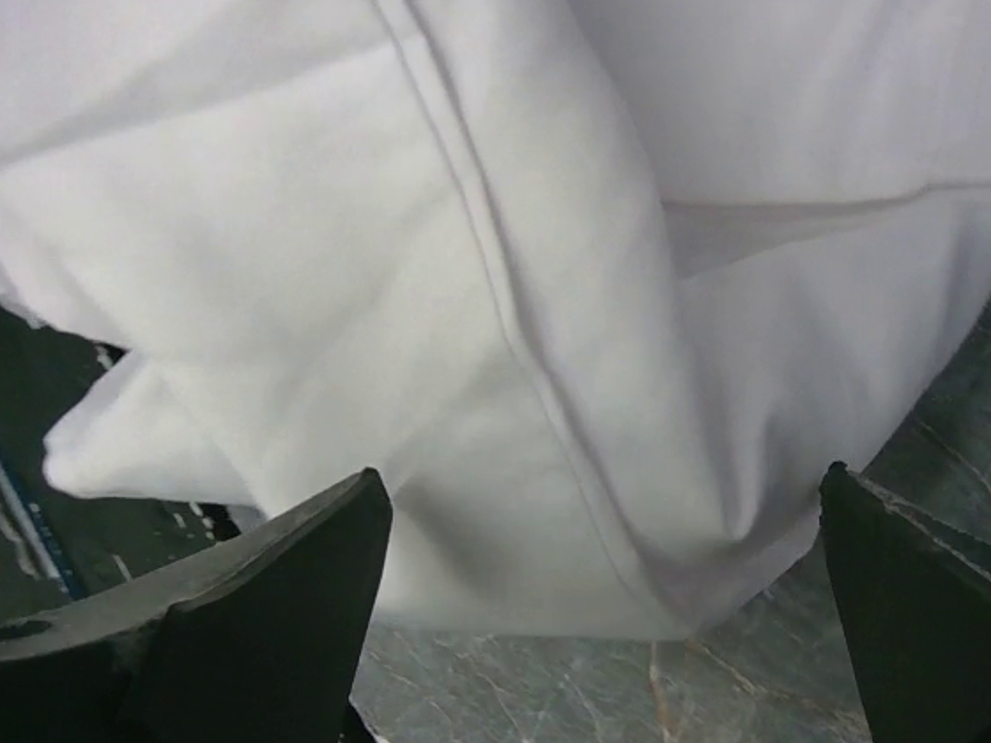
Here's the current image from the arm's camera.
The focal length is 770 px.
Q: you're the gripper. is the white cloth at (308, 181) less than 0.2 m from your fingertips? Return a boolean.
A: True
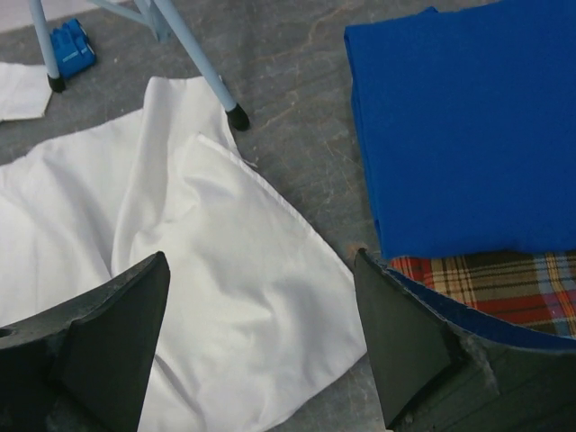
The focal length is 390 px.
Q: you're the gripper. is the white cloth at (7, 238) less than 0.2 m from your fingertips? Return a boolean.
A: False
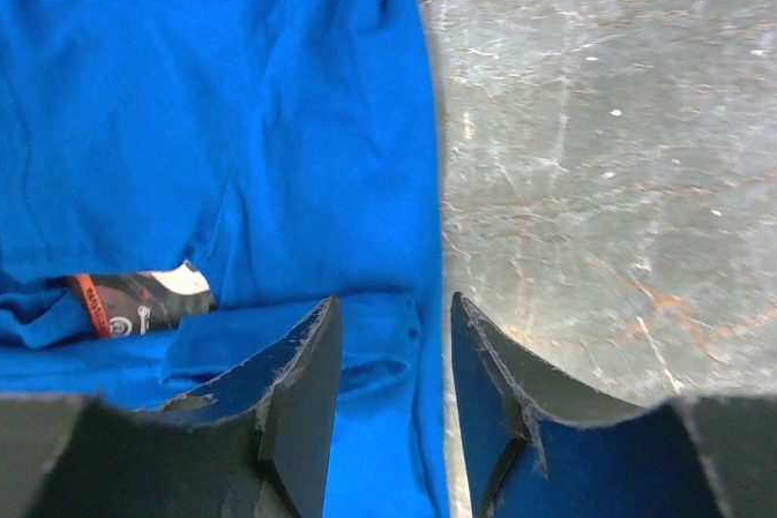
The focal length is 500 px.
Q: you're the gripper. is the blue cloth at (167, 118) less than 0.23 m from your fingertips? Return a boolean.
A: True
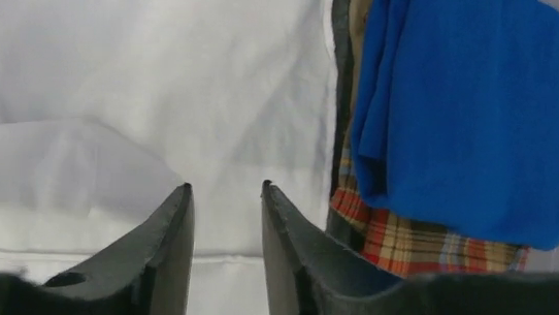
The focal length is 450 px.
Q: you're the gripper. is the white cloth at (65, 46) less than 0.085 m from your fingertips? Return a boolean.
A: False
